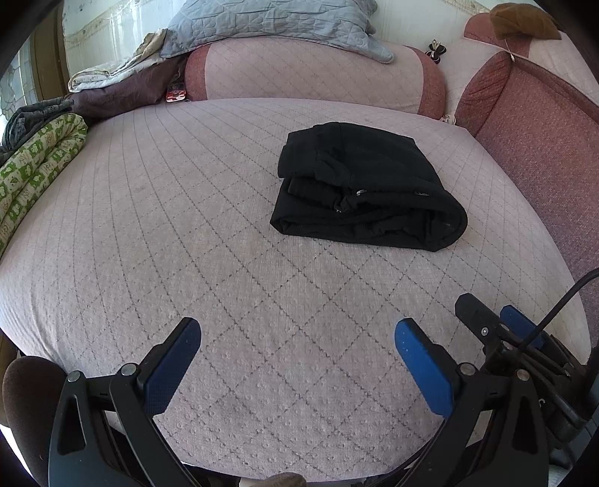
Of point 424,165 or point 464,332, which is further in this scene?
point 424,165

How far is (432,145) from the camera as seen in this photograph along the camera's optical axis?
0.369 m

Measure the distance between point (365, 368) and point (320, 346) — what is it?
3.6cm

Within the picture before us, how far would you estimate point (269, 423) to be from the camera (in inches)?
4.58

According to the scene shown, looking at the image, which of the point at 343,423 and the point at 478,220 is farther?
the point at 478,220

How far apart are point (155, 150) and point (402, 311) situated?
1.409ft

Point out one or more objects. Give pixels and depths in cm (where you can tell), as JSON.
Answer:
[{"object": "red padded headboard", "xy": [542, 124]}, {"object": "pink bolster", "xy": [310, 75], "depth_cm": 47.8}, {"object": "grey quilted pillow", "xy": [270, 18]}, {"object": "green patterned blanket", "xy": [33, 175]}, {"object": "pink quilted bed", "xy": [168, 232], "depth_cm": 20.4}]

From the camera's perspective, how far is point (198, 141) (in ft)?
1.075

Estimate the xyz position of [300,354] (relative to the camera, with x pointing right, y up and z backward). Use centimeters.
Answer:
(0.1, -7.0, -14.6)

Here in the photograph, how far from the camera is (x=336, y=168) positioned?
0.620 ft

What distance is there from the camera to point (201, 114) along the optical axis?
41.1 centimetres

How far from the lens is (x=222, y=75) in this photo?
477 mm

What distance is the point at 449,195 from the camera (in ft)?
0.596

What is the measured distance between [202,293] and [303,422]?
0.120m

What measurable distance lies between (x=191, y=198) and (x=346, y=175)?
17.2cm

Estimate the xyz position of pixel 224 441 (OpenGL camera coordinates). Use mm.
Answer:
(-48, -122, -105)

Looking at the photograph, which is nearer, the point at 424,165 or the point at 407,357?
the point at 407,357

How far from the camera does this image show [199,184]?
10.04 inches
